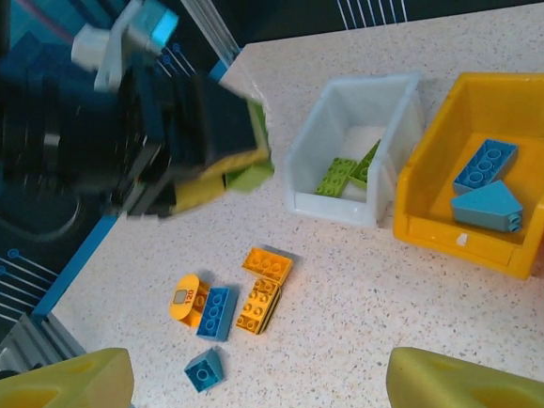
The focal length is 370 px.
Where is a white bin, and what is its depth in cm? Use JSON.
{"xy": [357, 112], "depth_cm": 49.6}
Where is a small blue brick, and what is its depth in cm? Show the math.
Pixel: (494, 157)
Edge pixels: (468, 191), (506, 143)
Size in the image = √((506 − 468)² + (191 − 143)²) = 61 px
Actual size ≈ 6.3 cm
Depth = focal length × actual size / size in the image = 370 × 6.3 / 61 = 38.2 cm
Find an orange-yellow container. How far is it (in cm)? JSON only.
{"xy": [503, 107], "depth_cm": 37.0}
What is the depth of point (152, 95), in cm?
18.0
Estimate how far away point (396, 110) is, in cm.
39.7
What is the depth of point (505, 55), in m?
0.460
